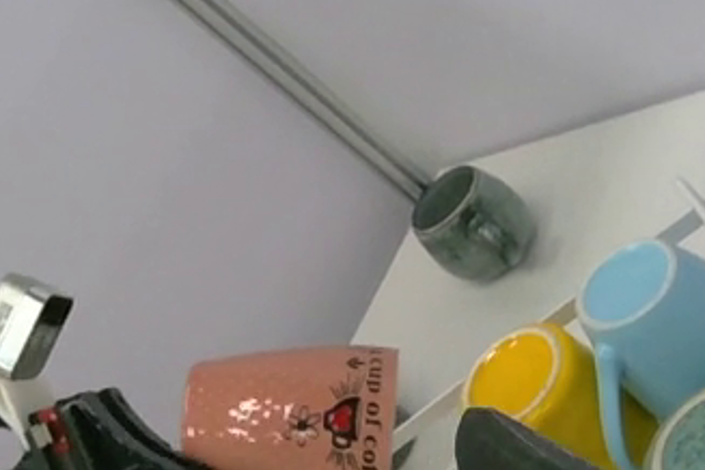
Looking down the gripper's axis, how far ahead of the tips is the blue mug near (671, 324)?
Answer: 17.7 cm
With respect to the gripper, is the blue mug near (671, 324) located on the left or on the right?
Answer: Right
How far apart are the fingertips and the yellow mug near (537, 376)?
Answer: 37.2 cm
